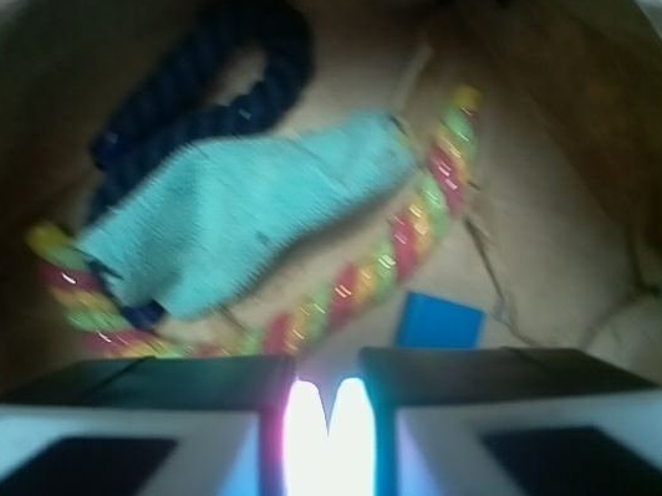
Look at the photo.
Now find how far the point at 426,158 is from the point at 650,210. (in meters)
0.104 m
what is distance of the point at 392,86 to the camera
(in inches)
7.2 in
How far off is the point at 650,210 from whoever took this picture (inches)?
7.1 in
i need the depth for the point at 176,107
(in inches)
6.8 in
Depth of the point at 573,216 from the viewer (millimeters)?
183 mm
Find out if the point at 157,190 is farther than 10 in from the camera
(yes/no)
No
